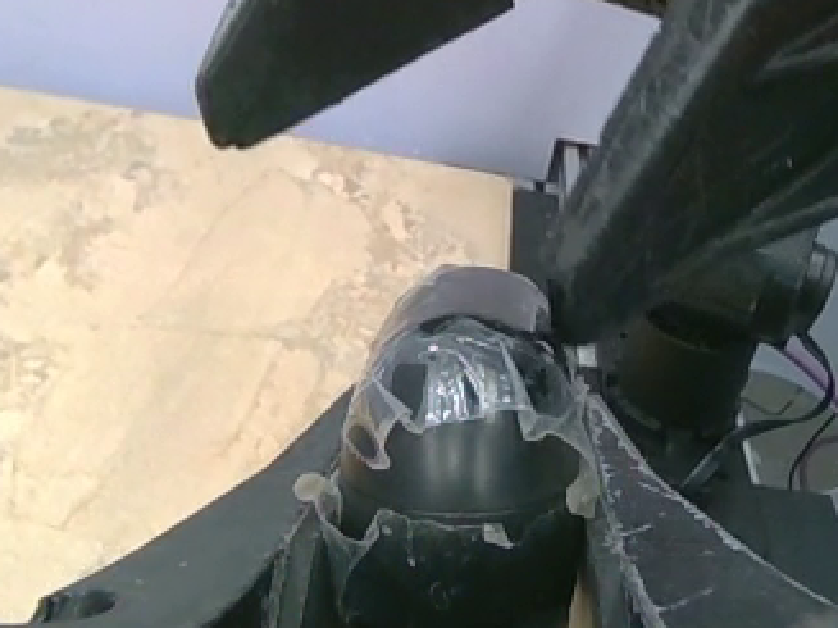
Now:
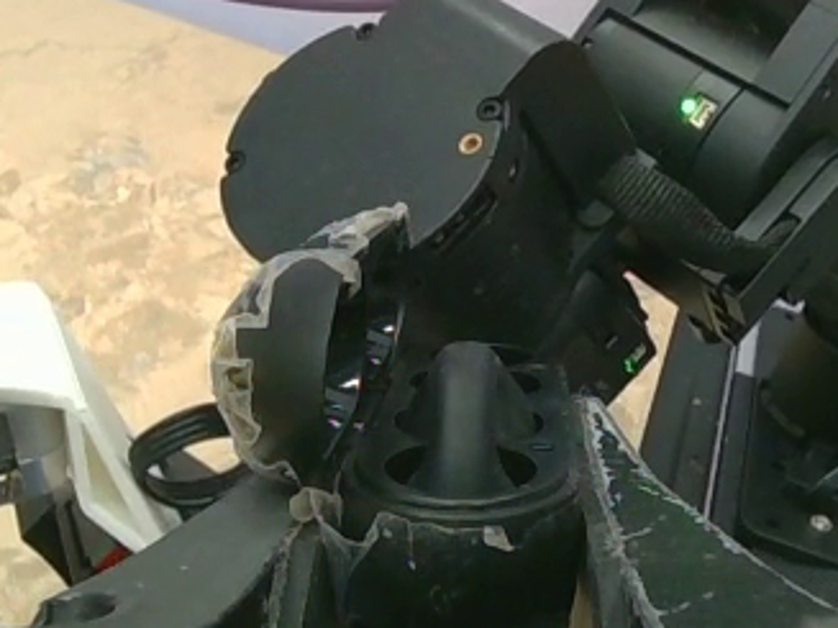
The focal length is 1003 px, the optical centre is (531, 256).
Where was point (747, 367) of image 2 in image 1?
[589, 361]
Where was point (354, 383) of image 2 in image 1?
moved
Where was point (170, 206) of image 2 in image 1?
out of view
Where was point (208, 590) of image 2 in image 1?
on the gripper
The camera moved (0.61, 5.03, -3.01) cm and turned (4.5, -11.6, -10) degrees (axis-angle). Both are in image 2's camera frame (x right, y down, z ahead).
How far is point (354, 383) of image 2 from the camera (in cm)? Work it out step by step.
Match in image 1: it moved, so can't triangulate
Depth ≈ 10.5 cm
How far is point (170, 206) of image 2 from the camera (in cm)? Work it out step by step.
Match in image 1: out of view, so can't triangulate
Depth ≈ 56.1 cm
